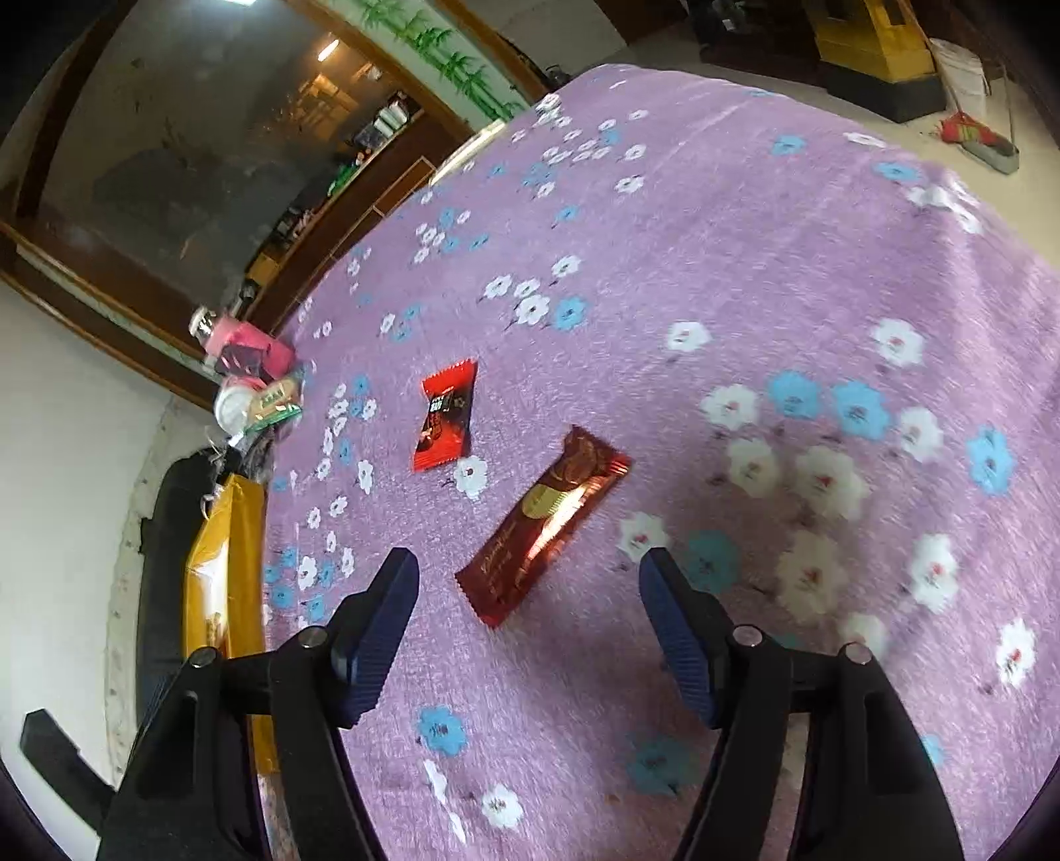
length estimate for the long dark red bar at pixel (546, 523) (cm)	8.9
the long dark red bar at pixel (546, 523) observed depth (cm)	15.3
